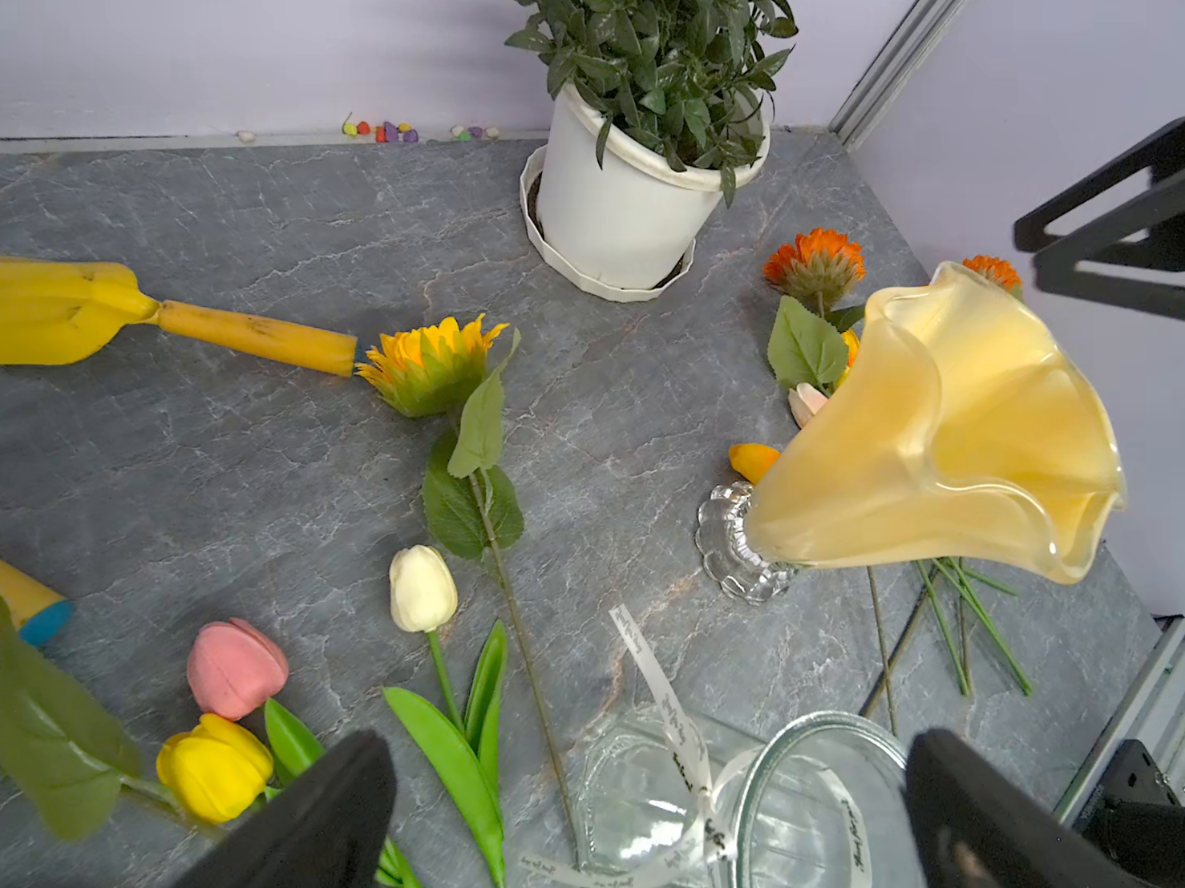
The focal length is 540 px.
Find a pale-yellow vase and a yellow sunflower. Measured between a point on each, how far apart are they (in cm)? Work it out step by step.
Pale-yellow vase: pixel (929, 484), depth ≈ 22.3 cm
Yellow sunflower: pixel (426, 370), depth ≈ 32.7 cm
Gap across the image ≈ 25.5 cm
Depth gap = 32.7 - 22.3 = 10.4 cm
Straight-line distance = sqrt(gap across the image^2 + depth gap^2) = sqrt(25.5^2 + 10.4^2) = 27.5 cm
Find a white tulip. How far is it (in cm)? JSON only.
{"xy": [421, 577], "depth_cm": 29.9}
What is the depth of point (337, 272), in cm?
38.5
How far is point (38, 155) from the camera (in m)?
0.34
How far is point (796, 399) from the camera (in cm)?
49.1
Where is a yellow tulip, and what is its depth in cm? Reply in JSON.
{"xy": [212, 761], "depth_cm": 23.9}
